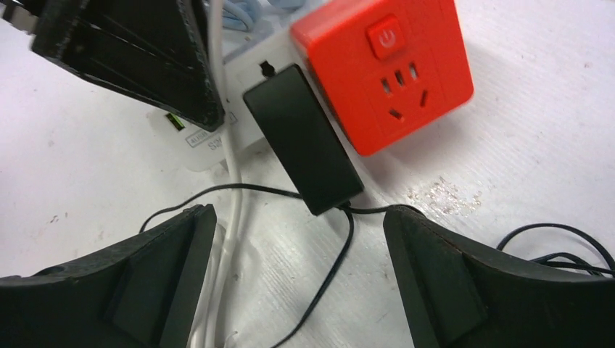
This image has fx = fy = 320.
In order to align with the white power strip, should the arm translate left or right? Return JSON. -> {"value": "left"}
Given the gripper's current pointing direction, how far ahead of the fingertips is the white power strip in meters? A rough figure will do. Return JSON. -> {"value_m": 0.06}
